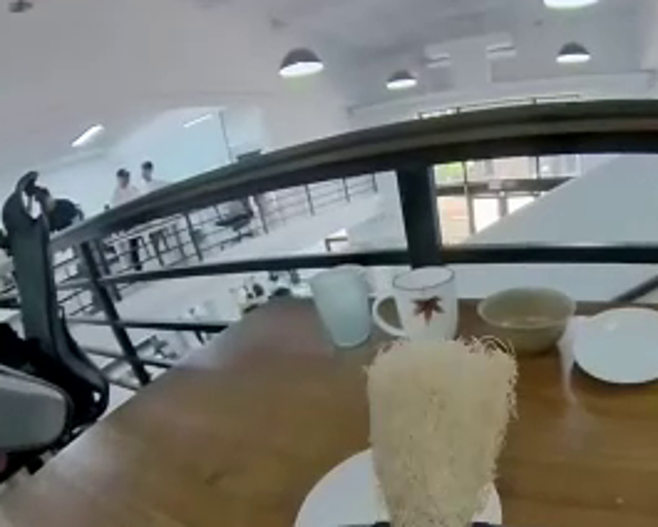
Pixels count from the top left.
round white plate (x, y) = (329, 503)
